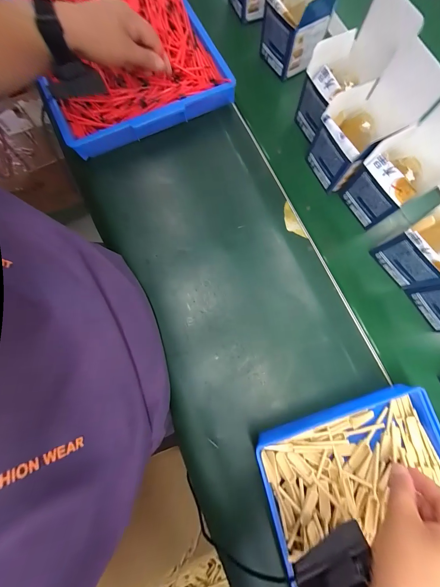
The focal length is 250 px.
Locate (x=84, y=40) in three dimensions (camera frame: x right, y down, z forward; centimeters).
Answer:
(-17.8, -33.7, 31.2)

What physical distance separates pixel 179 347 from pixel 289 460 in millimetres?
204

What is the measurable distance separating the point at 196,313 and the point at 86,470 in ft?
0.681

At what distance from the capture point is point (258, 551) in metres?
0.357

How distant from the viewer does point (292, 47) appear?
1.199ft

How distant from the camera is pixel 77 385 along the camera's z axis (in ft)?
0.812

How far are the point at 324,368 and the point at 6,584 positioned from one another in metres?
0.332

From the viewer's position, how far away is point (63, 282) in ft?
0.907

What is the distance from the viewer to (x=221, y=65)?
366 millimetres

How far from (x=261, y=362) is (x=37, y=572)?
0.266 metres

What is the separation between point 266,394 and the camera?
375 millimetres

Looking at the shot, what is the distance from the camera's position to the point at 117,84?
37.8 centimetres

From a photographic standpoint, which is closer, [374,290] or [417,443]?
[417,443]

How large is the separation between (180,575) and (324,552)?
0.395 meters

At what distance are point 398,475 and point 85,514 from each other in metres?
0.289

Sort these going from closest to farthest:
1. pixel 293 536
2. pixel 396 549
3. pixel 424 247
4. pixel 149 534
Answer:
pixel 396 549 → pixel 424 247 → pixel 293 536 → pixel 149 534

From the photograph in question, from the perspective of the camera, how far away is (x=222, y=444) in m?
0.372

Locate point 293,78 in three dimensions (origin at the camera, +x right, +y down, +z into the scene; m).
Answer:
(0.143, -0.415, 0.417)

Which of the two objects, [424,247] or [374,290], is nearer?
[424,247]

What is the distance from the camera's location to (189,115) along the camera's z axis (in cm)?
40.1

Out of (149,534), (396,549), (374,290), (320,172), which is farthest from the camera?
(149,534)

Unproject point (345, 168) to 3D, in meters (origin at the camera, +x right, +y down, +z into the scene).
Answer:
(0.186, -0.185, 0.329)

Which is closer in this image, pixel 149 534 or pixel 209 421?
pixel 209 421
